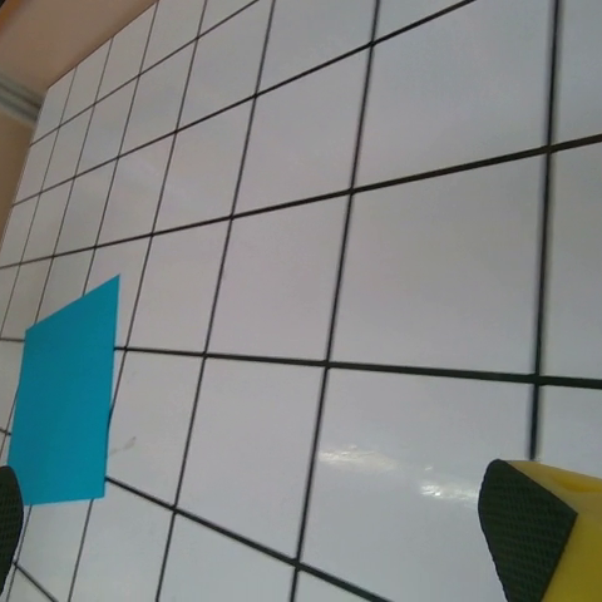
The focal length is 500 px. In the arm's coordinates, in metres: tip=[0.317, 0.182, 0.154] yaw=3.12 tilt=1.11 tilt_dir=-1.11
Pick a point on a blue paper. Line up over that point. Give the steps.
Blue paper: at (59, 438)
Going straight down, the gripper lands at: (510, 514)
Error right in the image ≈ -0.363 m
Error up in the image ≈ 0.079 m
Image right, in the arm's axes = (cos(yaw), sin(yaw)) = (cos(3.12), sin(3.12)) = (-1.000, 0.022)
Image up, in the arm's axes = (-sin(yaw), cos(yaw)) = (-0.022, -1.000)
Move = error right * image right + error up * image up = -0.363 * (-1.000, 0.022) + 0.079 * (-0.022, -1.000) = (0.361, -0.087) m
New position = tip + move = (0.317, 0.182) + (0.361, -0.087) = (0.678, 0.095) m
Distance to move = sqrt(0.361^2 + (-0.087)^2) = 0.371 m
Lined up already (within 0.02 m)? 0.371 >= 0.02, so no
